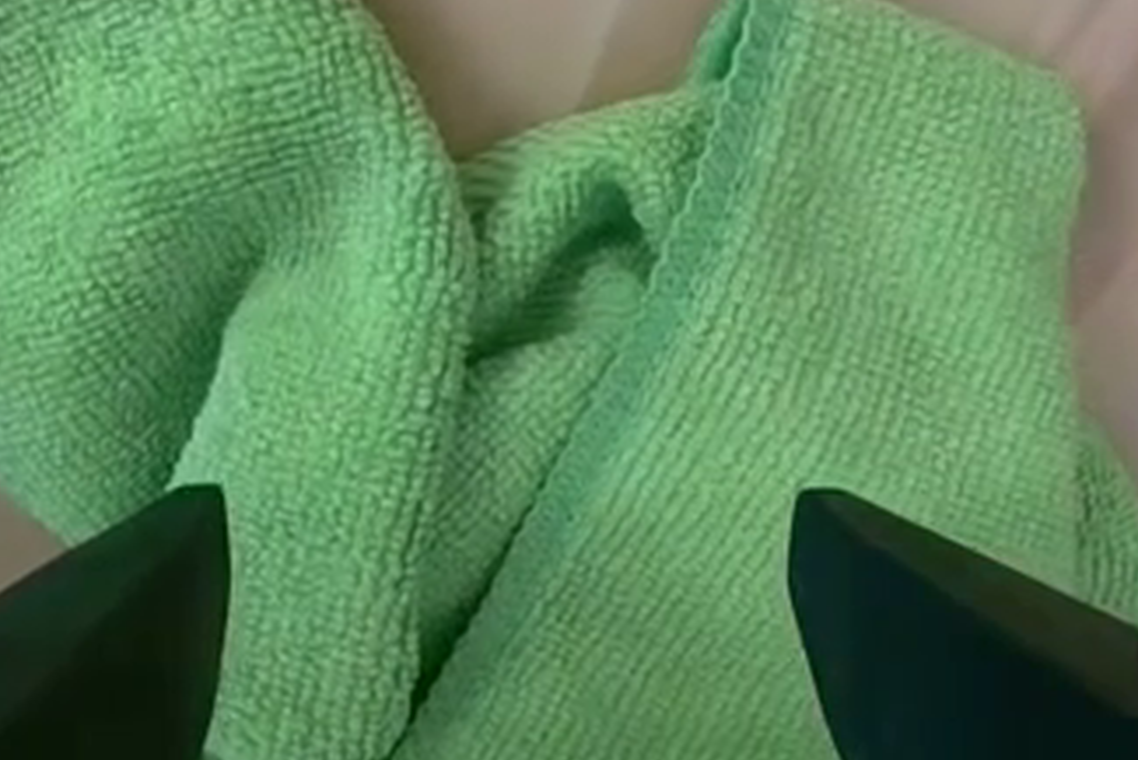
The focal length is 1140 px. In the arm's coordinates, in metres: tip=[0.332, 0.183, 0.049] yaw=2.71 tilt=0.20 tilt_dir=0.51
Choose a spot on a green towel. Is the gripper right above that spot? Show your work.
Green towel: at (519, 362)
Spot straight below the gripper: (534, 403)
Gap right in the image ≈ -0.003 m
Gap up in the image ≈ 0.003 m
Image right, in the arm's axes = (cos(yaw), sin(yaw)) = (cos(2.71), sin(2.71)) = (-0.908, 0.418)
Image up, in the arm's axes = (-sin(yaw), cos(yaw)) = (-0.418, -0.908)
Move = gap right × image right + gap up × image up = -0.003 × (-0.908, 0.418) + 0.003 × (-0.418, -0.908) = (0.001, -0.004) m
Goal = tip + move = (0.332, 0.183) + (0.001, -0.004) = (0.333, 0.179) m
Length of the move = √(0.001² + (-0.004)²) = 0.004 m
Lined up (within 0.02 m)? 0.004 < 0.02, so yes
